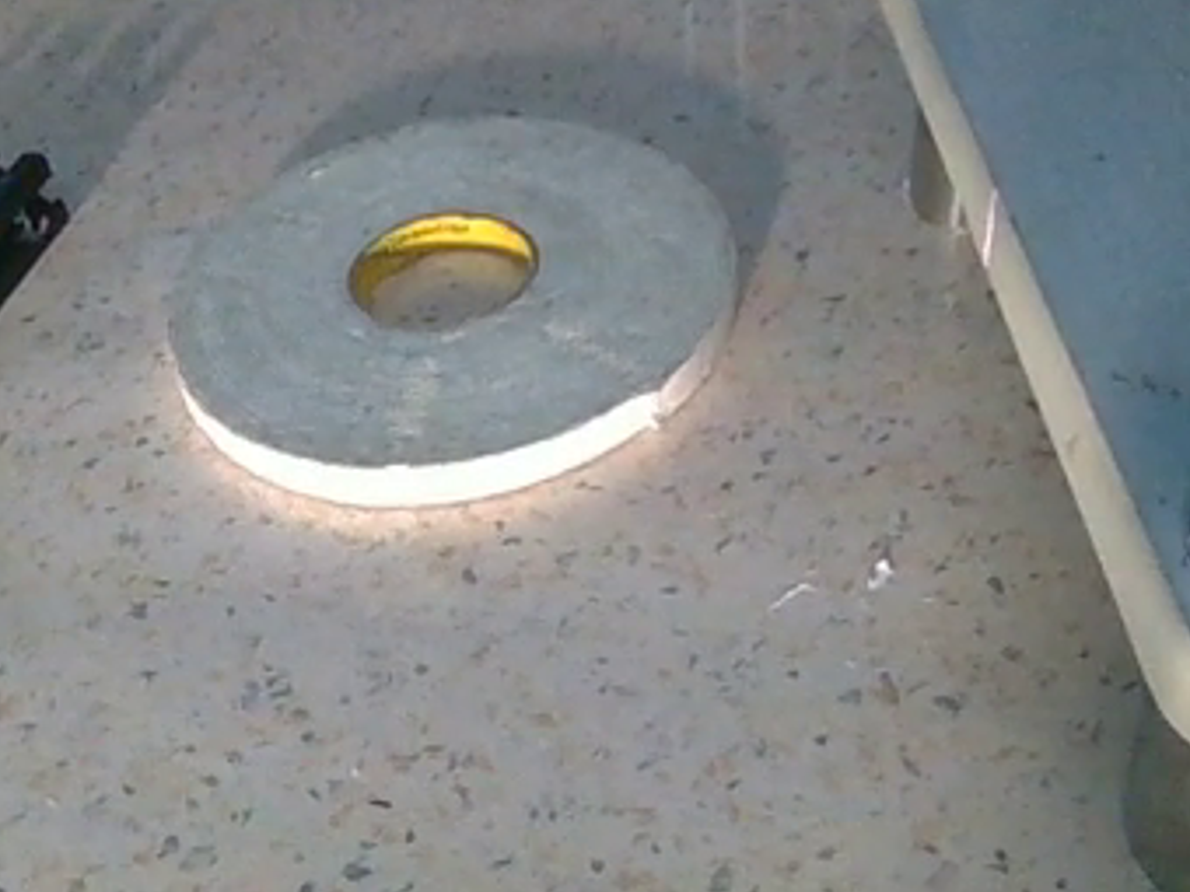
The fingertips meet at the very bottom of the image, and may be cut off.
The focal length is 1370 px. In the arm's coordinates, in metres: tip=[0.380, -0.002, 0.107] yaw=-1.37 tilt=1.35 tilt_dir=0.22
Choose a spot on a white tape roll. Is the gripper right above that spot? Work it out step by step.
White tape roll: pixel (341, 407)
Going straight down, the gripper lands: below the picture
Error right in the picture ≈ -0.047 m
Error up in the picture ≈ 0.148 m
Picture right, in the arm's axes = (cos(yaw), sin(yaw)) = (cos(-1.37), sin(-1.37)) = (0.199, -0.980)
Picture up, in the arm's axes = (-sin(yaw), cos(yaw)) = (0.980, 0.199)
Move = error right * picture right + error up * picture up = -0.047 * (0.199, -0.980) + 0.148 * (0.980, 0.199) = (0.136, 0.076) m
New position = tip + move = (0.380, -0.002) + (0.136, 0.076) = (0.516, 0.074) m
Distance to move = sqrt(0.136^2 + 0.076^2) = 0.156 m
Lined up (within 0.02 m)? 0.156 >= 0.02, so no
